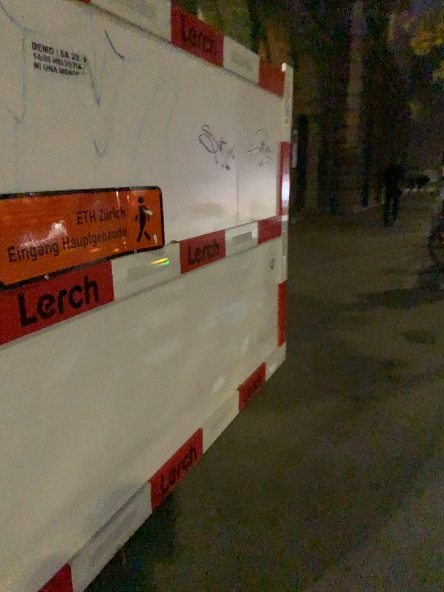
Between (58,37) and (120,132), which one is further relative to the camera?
(120,132)

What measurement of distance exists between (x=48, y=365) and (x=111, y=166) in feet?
2.34

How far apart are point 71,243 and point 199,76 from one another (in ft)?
3.81

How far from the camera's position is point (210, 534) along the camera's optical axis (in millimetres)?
1985

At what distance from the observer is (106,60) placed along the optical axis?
1.63 meters

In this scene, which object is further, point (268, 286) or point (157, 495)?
point (268, 286)

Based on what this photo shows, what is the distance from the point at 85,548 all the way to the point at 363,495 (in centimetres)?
134

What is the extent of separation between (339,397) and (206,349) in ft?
3.70

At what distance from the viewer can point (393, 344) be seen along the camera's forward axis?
415 cm

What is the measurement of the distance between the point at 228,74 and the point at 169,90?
2.17ft

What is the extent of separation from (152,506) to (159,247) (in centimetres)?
113

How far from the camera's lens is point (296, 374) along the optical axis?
3.58m

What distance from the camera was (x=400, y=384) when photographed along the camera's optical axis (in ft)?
11.2

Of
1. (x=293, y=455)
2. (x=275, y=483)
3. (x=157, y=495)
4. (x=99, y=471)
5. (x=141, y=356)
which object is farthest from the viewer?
(x=293, y=455)

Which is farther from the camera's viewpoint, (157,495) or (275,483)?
(275,483)

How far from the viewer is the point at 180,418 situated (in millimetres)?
2342

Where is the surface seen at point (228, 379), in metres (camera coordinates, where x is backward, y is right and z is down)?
(-2.89, 0.05, 0.53)

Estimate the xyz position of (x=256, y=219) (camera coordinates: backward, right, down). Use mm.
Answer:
(-3145, 229, -449)

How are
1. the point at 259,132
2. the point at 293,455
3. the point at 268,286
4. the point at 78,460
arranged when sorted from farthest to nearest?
the point at 268,286 → the point at 259,132 → the point at 293,455 → the point at 78,460

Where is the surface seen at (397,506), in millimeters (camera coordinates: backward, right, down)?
(-2158, 780, 957)

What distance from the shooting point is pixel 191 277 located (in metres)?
2.38

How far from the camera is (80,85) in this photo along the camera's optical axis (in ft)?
4.99

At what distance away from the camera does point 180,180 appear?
2184mm
